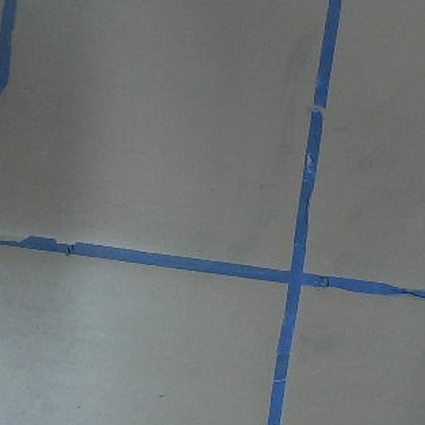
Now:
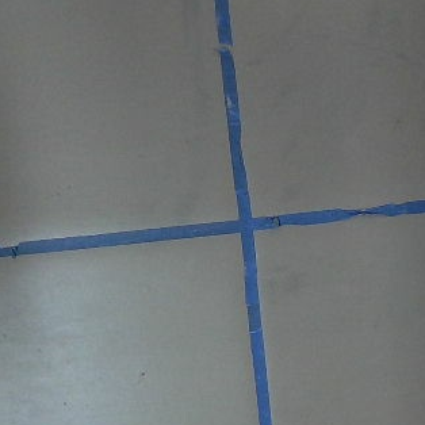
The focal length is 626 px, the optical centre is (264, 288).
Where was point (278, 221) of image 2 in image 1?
[326, 281]
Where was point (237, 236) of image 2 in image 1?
[284, 286]
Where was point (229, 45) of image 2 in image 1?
[322, 107]
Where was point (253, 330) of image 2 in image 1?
[277, 379]
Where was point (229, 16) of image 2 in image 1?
[329, 82]
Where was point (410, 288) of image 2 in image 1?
out of view
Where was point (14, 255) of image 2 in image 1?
[68, 252]
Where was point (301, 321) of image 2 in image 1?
[324, 381]
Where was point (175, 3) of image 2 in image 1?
[282, 57]
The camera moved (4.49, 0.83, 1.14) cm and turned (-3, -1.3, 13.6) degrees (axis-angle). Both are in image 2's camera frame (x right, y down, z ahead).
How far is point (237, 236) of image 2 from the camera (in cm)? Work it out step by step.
In image 1: (284, 286)
Lens distortion: small
With the camera's turn undone = (284, 286) rotated by (3, 1.3, -13.6) degrees = (293, 247)
Disparity in x = 293 − 237 = 56 px
Pixels from centre = 293 − 264 = 29 px
Depth = (focal length × move right − pixels from centre × move ahead) ÷ disparity = (626 × 4.49 − 29 × 1.14) ÷ 56 = (2810.74 − 33.06) ÷ 56 = 2777.68 ÷ 56 = 49.6 cm
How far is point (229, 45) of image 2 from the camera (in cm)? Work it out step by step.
In image 1: (322, 107)
Lens distortion: small
With the camera's turn undone = (322, 107) rotated by (3, 1.3, -13.6) degrees = (288, 60)
Disparity in x = 288 − 229 = 59 px
Pixels from centre = 288 − 264 = 24 px
Depth = (focal length × move right − pixels from centre × move ahead) ÷ disparity = (626 × 4.49 − 24 × 1.14) ÷ 59 = (2810.74 − 27.36) ÷ 59 = 2783.38 ÷ 59 = 47.2 cm
